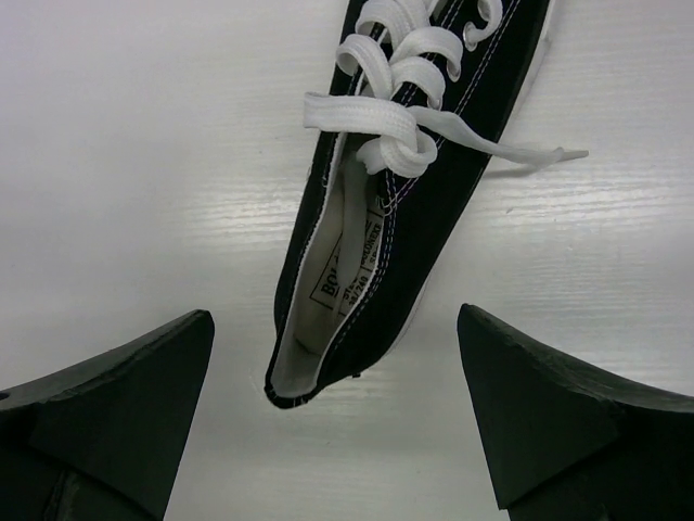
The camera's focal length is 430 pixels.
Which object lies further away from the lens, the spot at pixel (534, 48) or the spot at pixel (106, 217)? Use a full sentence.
In terms of distance to the camera, between the spot at pixel (534, 48) and the spot at pixel (106, 217) the larger belongs to the spot at pixel (106, 217).
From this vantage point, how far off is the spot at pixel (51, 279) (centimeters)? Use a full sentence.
The spot at pixel (51, 279) lies at roughly 24.7cm from the camera.
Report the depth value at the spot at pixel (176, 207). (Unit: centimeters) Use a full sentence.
From the lens, the spot at pixel (176, 207) is about 23.2cm away.
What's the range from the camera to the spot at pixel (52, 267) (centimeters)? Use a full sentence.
From the viewpoint of this photo, the spot at pixel (52, 267) is 24.6cm away.
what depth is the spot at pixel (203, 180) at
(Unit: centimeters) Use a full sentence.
The z-distance from the camera to the spot at pixel (203, 180) is 22.9cm.
